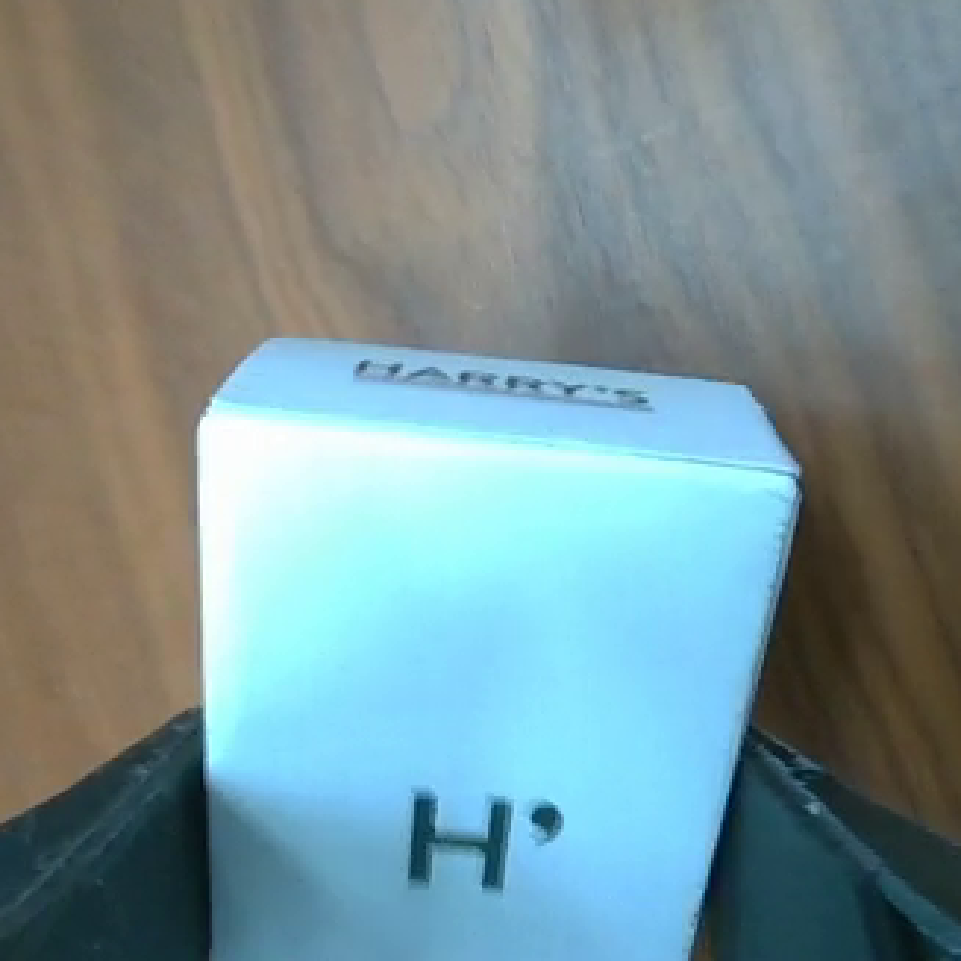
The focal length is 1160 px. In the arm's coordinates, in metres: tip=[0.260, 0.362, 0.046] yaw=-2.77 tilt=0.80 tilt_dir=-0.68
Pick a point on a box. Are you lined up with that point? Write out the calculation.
Box: at (495, 574)
Going straight down, the gripper lands at: (459, 730)
Offset right in the picture ~ 0.019 m
Offset up in the picture ~ 0.027 m
Picture right, in the arm's axes = (cos(yaw), sin(yaw)) = (cos(-2.77), sin(-2.77)) = (-0.932, -0.363)
Picture up, in the arm's axes = (-sin(yaw), cos(yaw)) = (0.363, -0.932)
Move = offset right * picture right + offset up * picture up = 0.019 * (-0.932, -0.363) + 0.027 * (0.363, -0.932) = (-0.008, -0.032) m
Goal = tip + move = (0.260, 0.362) + (-0.008, -0.032) = (0.252, 0.330) m
Distance to move = sqrt((-0.008)**2 + (-0.032)**2) = 0.033 m
Lined up (within 0.02 m)? 0.033 >= 0.02, so no
